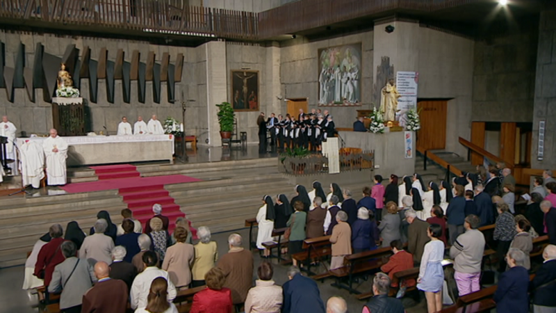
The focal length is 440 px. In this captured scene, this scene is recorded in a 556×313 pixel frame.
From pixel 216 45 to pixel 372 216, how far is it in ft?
46.0

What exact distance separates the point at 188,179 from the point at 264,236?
496 centimetres

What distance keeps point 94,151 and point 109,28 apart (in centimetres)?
639

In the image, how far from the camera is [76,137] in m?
13.3

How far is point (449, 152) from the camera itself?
18781mm

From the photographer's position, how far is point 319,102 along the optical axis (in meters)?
19.6

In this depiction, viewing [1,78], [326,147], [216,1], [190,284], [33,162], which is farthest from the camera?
[216,1]

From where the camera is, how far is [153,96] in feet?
64.6

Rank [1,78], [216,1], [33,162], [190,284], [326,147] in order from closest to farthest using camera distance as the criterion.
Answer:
[190,284] < [33,162] < [326,147] < [1,78] < [216,1]

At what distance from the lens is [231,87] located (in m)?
20.6

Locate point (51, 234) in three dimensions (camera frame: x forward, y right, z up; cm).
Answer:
(592, -304, -104)

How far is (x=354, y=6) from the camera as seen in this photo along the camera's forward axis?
16266 mm

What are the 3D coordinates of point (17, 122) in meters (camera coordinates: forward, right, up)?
(16.80, -9.89, 1.31)

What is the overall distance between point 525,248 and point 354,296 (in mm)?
2460

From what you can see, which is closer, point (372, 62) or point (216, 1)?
point (372, 62)

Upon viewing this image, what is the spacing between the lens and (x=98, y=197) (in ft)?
35.6

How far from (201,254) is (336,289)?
2390 millimetres

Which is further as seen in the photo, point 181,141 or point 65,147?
point 181,141

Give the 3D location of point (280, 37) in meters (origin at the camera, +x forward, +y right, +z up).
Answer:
(20.62, 0.11, 5.53)

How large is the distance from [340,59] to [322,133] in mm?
3892

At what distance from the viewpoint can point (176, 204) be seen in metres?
11.3

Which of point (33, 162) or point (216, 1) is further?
point (216, 1)

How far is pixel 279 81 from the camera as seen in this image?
21.8 metres
